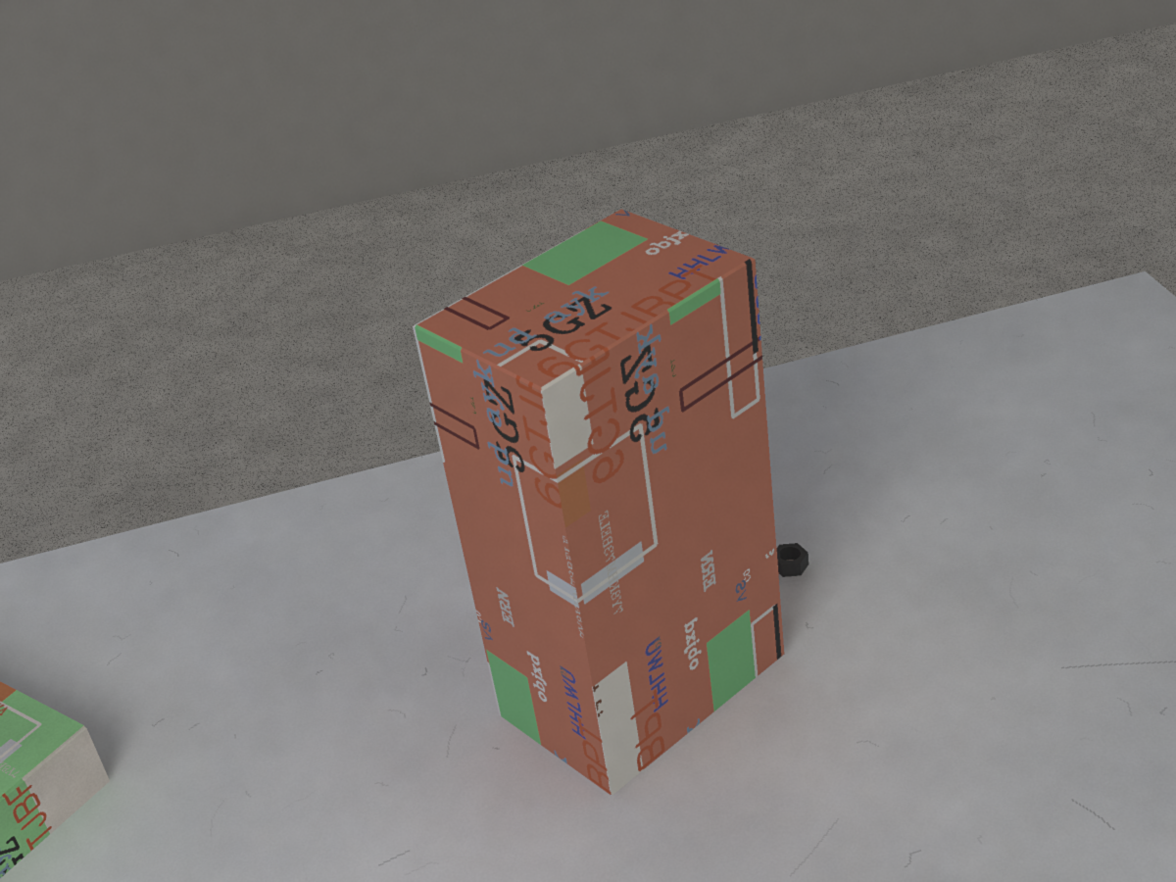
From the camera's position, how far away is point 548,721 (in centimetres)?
56.4

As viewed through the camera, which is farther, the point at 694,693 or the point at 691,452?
the point at 694,693

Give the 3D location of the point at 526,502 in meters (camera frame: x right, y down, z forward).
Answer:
(-0.019, 0.019, 0.495)

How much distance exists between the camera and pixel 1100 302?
30.41 inches

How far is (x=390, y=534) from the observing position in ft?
2.27

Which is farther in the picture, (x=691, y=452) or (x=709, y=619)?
(x=709, y=619)

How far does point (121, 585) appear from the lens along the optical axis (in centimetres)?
68.8

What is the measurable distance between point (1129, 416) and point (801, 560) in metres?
0.17

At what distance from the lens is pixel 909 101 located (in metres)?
2.97

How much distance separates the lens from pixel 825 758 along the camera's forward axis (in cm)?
55.7

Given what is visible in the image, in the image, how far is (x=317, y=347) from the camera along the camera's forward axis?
251.1 cm

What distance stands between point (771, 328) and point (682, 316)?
75.57 inches

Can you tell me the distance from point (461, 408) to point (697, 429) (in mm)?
77

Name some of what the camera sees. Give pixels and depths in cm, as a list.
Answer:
- box [612, 487]: 49.3 cm

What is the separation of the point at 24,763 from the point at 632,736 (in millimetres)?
217

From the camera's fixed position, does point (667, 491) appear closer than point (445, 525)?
Yes

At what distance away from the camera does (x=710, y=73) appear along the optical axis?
2.94 metres

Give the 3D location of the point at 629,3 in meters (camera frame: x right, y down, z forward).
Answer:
(0.074, -0.782, 2.830)
